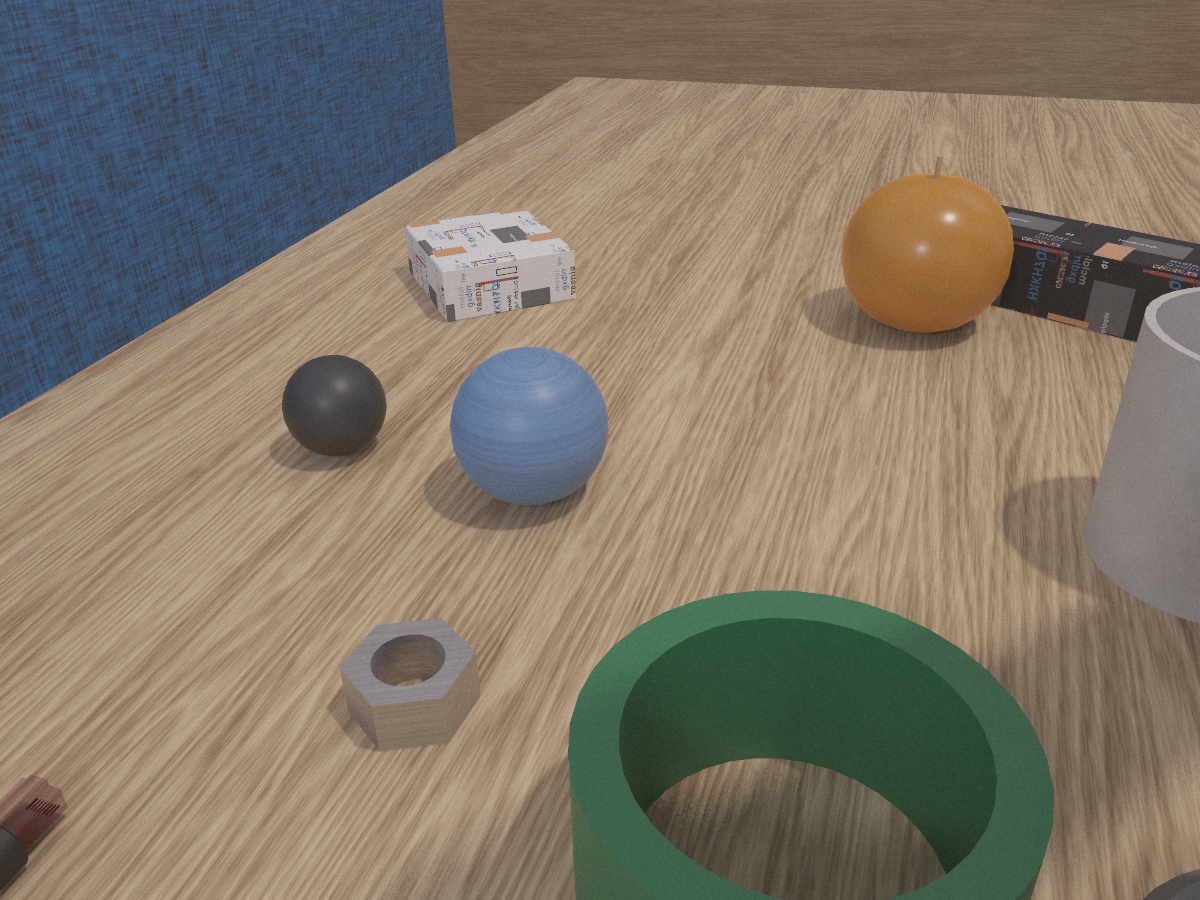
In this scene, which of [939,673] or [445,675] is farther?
[445,675]

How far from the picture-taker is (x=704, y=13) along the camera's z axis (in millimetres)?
2317

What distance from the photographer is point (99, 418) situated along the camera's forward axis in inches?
17.04

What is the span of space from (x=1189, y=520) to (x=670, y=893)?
20.7 centimetres

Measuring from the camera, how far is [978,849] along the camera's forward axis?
18.5 cm

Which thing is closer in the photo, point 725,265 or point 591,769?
point 591,769

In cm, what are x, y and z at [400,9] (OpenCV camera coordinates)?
(-19.5, -43.1, 98.4)

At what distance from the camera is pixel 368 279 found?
566 millimetres

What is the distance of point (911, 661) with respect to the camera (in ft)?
0.75

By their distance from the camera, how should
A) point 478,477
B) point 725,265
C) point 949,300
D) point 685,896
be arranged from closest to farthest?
point 685,896 < point 478,477 < point 949,300 < point 725,265

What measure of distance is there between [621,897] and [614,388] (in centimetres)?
28.2

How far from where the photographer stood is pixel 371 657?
277mm

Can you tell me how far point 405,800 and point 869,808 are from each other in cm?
11.7

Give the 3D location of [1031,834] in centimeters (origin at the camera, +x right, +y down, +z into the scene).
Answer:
(8.0, 7.1, 18.7)

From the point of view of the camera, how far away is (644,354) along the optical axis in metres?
0.48

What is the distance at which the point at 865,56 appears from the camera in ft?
7.60

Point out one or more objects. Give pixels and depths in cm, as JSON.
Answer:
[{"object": "ball", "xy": [529, 426], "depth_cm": 33.4}, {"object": "box", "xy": [490, 263], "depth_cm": 50.6}]
